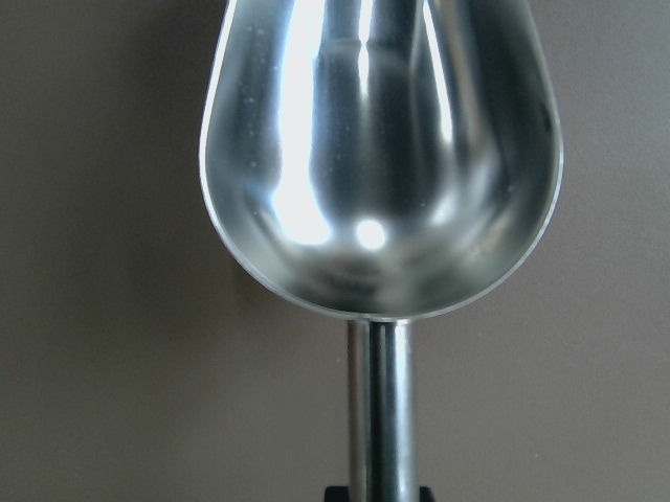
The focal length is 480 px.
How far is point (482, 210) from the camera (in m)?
0.13
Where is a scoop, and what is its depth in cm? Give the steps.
Location: (382, 143)
Edge pixels: (229, 250), (531, 250)
Apparent size = 531 - 229 = 302 px
Real size ≈ 7.7 cm
Depth = focal length · real size / apparent size = 480 · 7.7 / 302 = 12.2 cm
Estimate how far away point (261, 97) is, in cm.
12.9
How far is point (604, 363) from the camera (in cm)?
20.3
